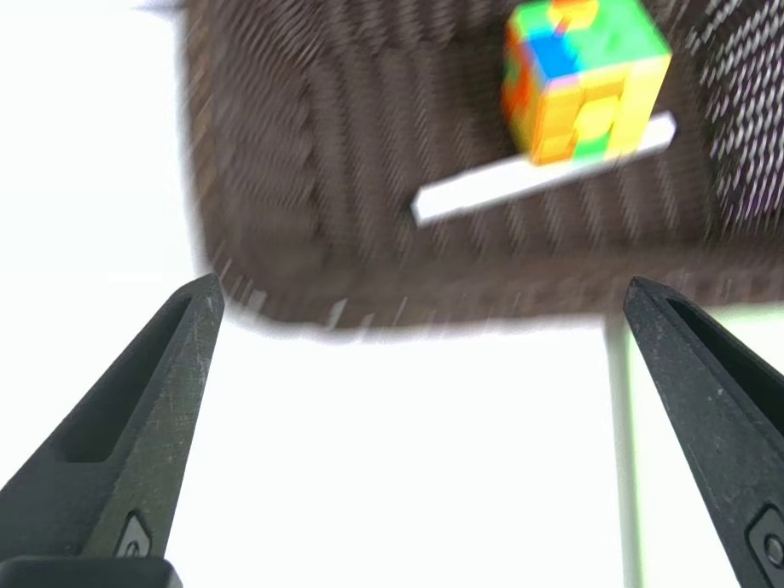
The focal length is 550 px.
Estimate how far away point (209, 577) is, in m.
0.301
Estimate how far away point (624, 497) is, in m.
0.303
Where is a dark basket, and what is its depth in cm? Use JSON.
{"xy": [345, 113], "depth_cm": 32.2}
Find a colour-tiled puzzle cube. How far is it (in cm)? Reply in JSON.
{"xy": [588, 49], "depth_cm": 26.6}
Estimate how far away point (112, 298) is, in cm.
32.1
